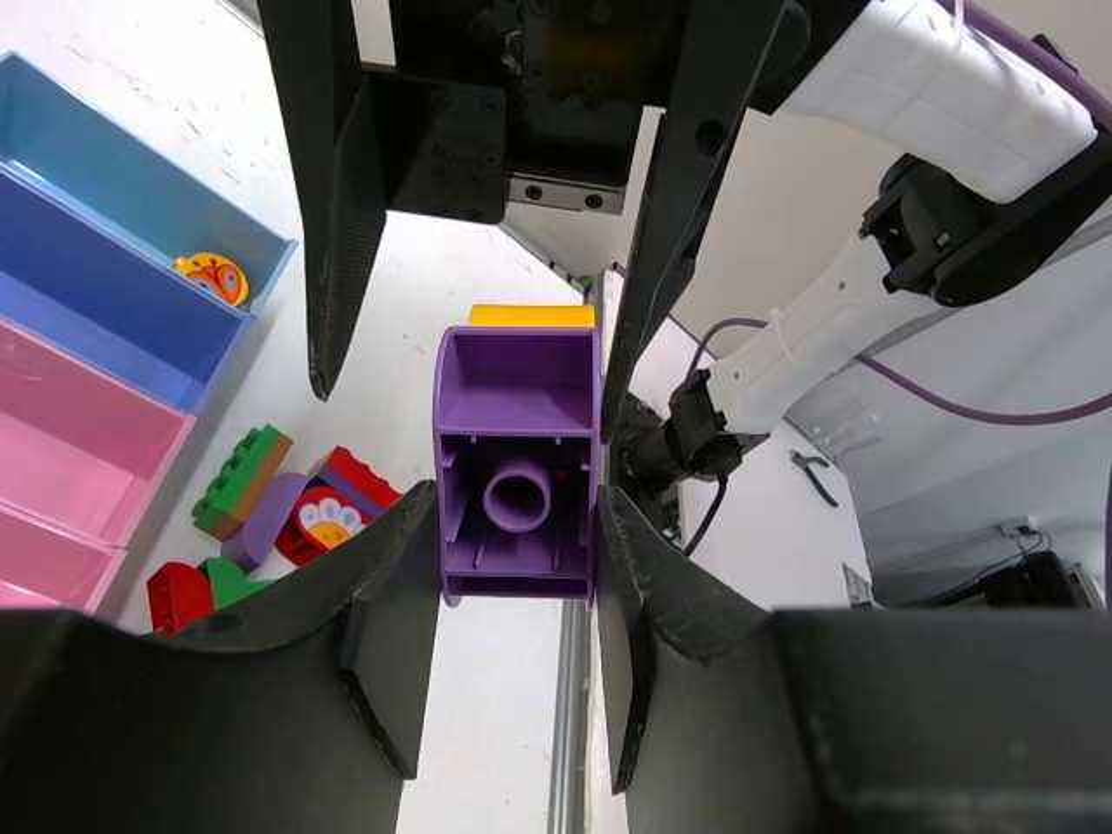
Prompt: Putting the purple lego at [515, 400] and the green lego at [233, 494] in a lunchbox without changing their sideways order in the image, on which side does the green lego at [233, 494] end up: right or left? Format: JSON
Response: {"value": "left"}

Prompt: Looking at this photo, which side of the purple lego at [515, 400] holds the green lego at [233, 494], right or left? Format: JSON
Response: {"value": "left"}

